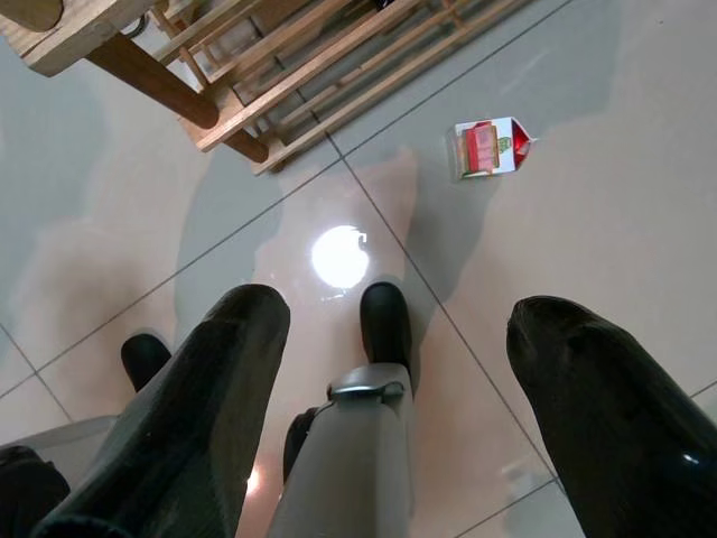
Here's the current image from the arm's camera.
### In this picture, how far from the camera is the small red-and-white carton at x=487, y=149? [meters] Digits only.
0.571

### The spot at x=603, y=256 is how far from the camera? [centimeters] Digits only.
63.7

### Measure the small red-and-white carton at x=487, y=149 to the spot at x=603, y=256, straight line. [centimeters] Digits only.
23.9

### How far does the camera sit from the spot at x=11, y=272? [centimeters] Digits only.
70.1

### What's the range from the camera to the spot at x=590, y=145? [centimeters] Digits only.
62.9

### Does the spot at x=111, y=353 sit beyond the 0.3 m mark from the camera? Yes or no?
Yes

